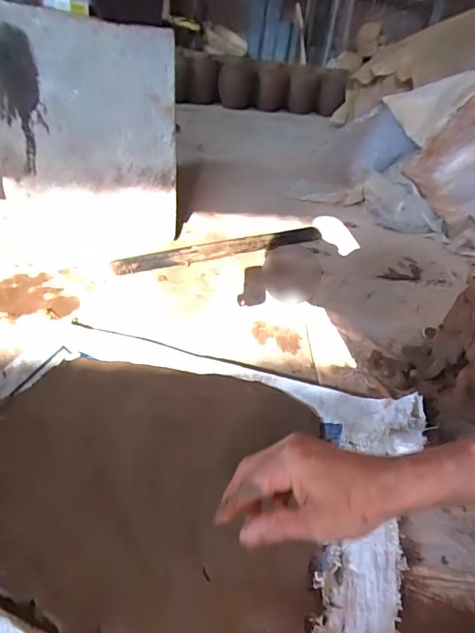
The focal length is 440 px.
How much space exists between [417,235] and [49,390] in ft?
3.782

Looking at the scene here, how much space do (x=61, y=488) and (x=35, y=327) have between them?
35.0cm

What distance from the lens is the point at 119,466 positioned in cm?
49.3

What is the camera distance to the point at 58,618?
0.343 m

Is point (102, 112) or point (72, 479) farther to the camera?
point (102, 112)

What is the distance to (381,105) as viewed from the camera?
5.730ft

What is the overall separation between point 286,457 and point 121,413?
298 millimetres

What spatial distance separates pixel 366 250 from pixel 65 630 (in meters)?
1.100

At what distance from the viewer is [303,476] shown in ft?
1.093

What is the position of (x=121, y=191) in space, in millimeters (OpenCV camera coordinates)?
(-249, -261, 962)

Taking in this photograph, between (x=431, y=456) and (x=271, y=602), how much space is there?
0.198 meters

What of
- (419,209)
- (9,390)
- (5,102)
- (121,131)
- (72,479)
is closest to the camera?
(72,479)

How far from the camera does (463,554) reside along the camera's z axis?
0.462 meters

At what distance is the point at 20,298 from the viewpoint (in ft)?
2.544

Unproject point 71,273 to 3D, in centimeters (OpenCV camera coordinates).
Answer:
(-33.7, -8.3, 89.1)

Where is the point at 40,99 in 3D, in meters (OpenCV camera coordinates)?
(-0.361, -0.391, 0.837)

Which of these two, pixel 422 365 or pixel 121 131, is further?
pixel 121 131

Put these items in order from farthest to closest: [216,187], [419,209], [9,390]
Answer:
[216,187], [419,209], [9,390]

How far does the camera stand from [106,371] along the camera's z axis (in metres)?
0.639

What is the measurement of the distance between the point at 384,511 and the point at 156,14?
852mm

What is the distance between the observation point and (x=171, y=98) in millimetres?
895

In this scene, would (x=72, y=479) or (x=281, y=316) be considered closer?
(x=72, y=479)

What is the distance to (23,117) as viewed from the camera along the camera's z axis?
0.846 metres
